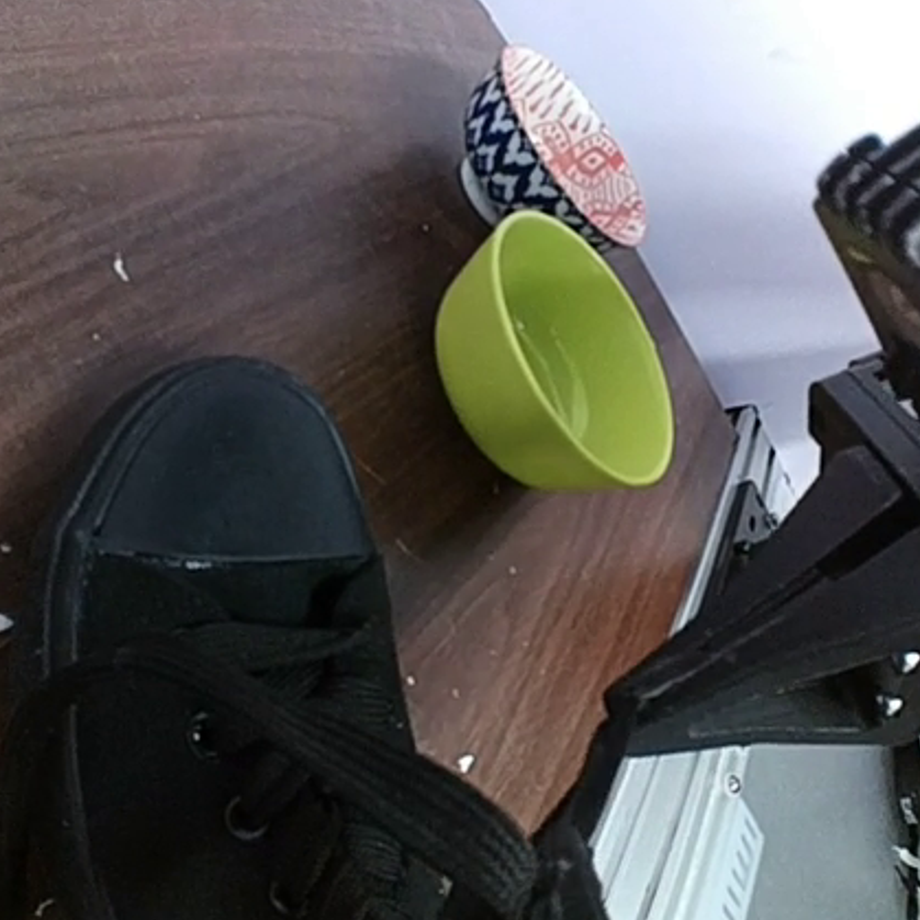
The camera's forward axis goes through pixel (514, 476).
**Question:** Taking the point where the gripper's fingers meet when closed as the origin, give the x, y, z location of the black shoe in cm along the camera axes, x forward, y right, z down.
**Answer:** (2.6, -5.5, 0.5)

